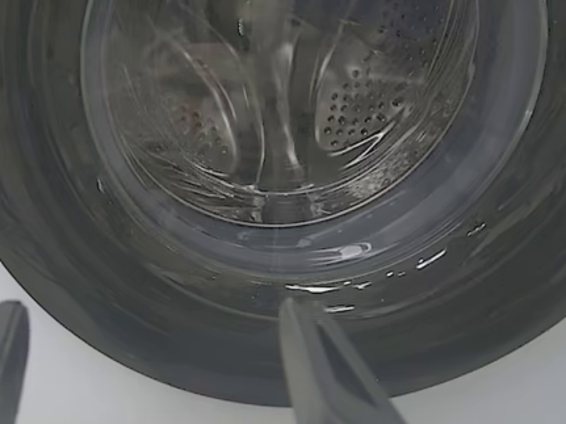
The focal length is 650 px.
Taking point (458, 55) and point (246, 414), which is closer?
point (458, 55)

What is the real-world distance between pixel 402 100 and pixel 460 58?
1.87 inches

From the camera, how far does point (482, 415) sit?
59.2 cm

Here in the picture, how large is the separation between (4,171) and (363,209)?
28.0 cm

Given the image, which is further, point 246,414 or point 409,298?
point 246,414

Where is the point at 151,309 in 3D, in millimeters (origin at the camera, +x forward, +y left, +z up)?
(484, 101, -74)

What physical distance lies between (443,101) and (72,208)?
284mm

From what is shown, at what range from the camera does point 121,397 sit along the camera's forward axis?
552 mm

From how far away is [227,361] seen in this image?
0.50 metres

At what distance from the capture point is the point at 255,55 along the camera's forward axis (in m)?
0.49

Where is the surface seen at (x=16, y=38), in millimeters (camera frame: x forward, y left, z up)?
(405, 171, 113)

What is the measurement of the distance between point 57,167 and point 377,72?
0.795 feet

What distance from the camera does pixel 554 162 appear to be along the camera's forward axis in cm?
46.6

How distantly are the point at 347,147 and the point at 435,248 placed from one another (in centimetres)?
10.2

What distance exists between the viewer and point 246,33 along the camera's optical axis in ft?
1.57

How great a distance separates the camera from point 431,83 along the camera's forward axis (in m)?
0.51

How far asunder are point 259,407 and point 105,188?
0.24 meters

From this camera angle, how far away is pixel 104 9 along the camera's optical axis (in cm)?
44.1

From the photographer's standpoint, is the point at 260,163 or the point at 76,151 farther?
the point at 260,163

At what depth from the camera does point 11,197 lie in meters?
0.43

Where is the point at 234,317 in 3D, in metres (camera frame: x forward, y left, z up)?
(0.496, 0.038, -0.081)
